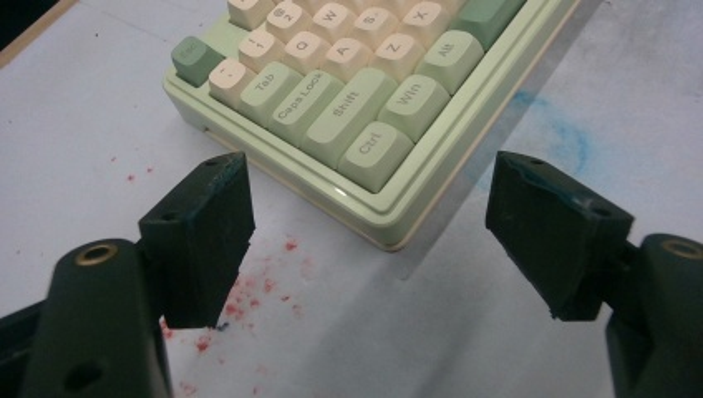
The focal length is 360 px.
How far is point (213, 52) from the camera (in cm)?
16.4
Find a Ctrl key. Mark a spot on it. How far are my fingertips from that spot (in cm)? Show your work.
Where the fingertips would meet: at (367, 183), depth ≈ 10.8 cm
Ctrl key: at (375, 155), depth ≈ 11.9 cm
Forward = object depth - fingertip depth = 11.9 - 10.8 = 1.1 cm
Right of the fingertips ≈ 0.3 cm
Down from the fingertips ≈ -1.0 cm
Distance = √(forward² + right² + down²) = √(1.1² + 0.3² + (-1.0)²) = 1.5 cm
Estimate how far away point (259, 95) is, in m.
0.14
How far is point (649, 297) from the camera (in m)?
0.06
